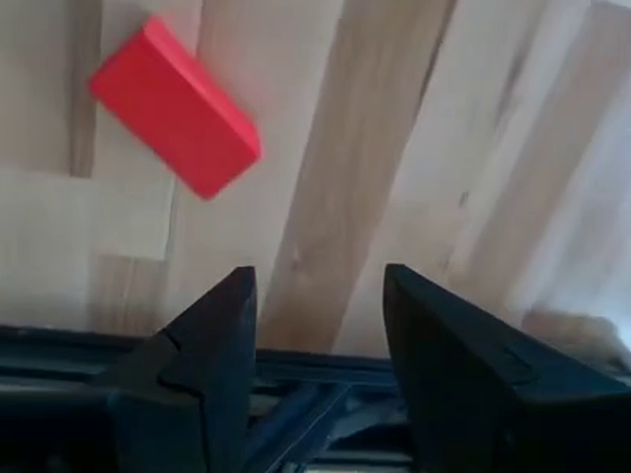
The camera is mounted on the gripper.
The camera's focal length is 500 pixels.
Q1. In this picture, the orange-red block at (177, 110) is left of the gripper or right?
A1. Left

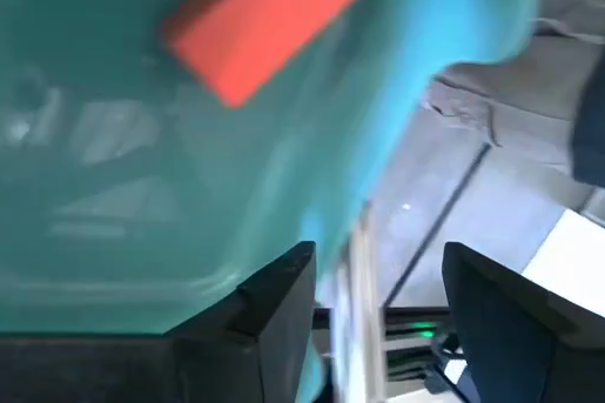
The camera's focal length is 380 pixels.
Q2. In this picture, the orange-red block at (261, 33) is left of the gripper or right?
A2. Left

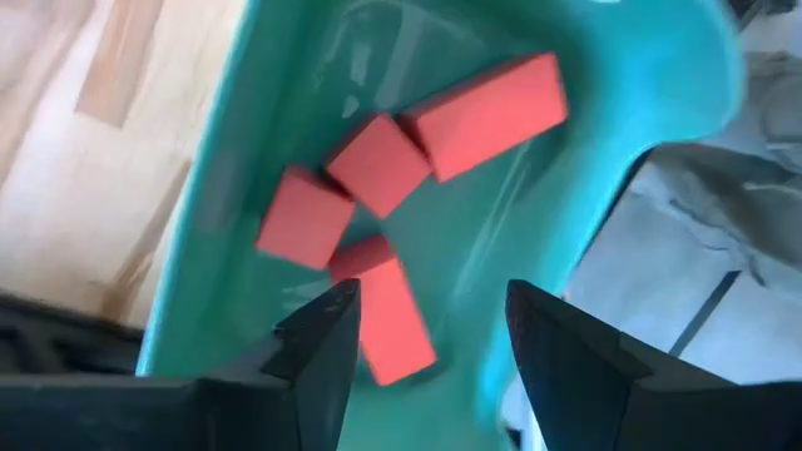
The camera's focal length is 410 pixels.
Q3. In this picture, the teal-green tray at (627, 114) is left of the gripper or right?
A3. Right

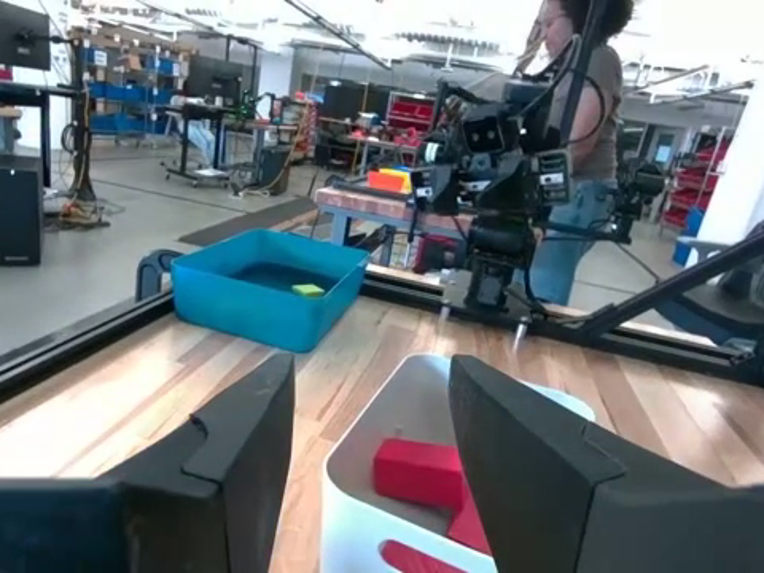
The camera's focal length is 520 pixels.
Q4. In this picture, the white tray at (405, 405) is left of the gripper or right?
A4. Right

